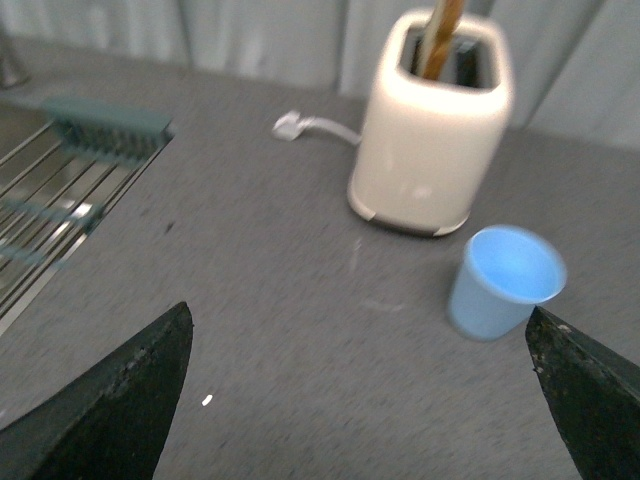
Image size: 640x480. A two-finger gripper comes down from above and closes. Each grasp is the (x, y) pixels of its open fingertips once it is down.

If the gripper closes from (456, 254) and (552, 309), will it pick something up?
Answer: Yes

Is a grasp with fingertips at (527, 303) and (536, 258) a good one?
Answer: No

